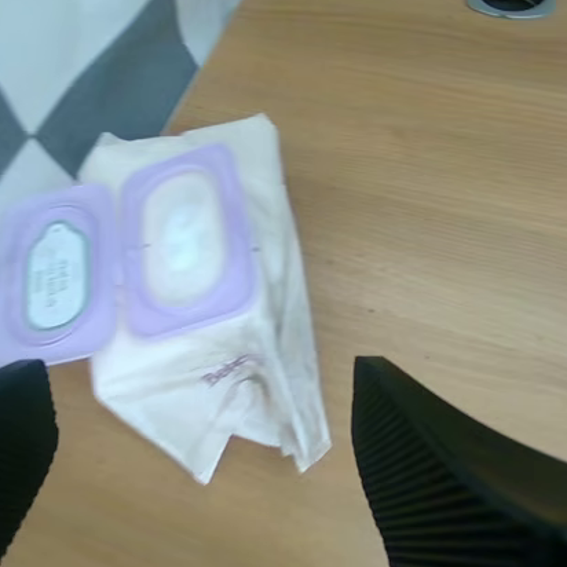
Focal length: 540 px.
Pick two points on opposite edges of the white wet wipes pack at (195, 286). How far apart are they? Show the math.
Real span: about 16.9 cm
Edges: (176, 137), (218, 462)
Span in the image = sqrt((218 - 176)^2 + (462 - 137)^2) = 328 px
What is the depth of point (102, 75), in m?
0.369
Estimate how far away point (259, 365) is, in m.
0.266
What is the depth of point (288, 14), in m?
0.442
